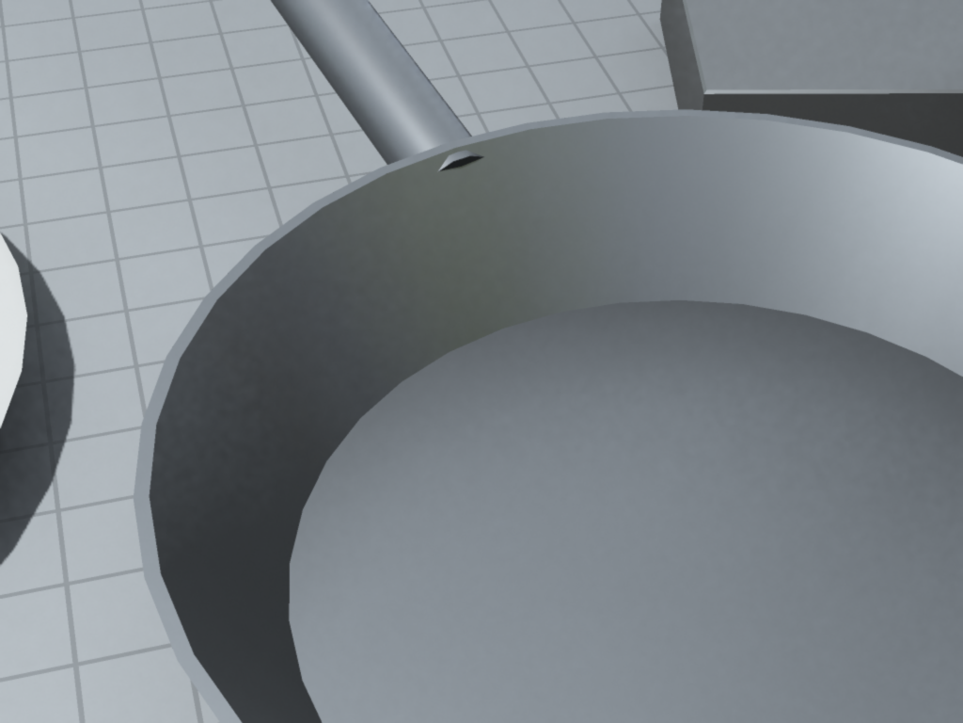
Q: Work out which of the spot at (x=674, y=644) and the spot at (x=351, y=160) is closer to the camera.
A: It's the spot at (x=674, y=644).
Q: What is the distance between the spot at (x=902, y=697) and the spot at (x=351, y=160), measured point to point, in mm?
A: About 233mm.
Q: Depth to the spot at (x=40, y=520), please. Report lengths in mm.
A: Estimated at 370mm.
Q: From where this photo was taken, how far away is the spot at (x=241, y=650), in mm?
A: 309mm or so.
Q: What is the depth value of the spot at (x=902, y=697), in mm?
A: Roughly 329mm.
Q: Which of these two is further from the camera: the spot at (x=336, y=392), the spot at (x=636, y=104)?
A: The spot at (x=636, y=104) is deeper.
Q: Straight-line distance, the spot at (x=40, y=520) to the spot at (x=241, y=650), in mm?
A: Best guess: 83mm.
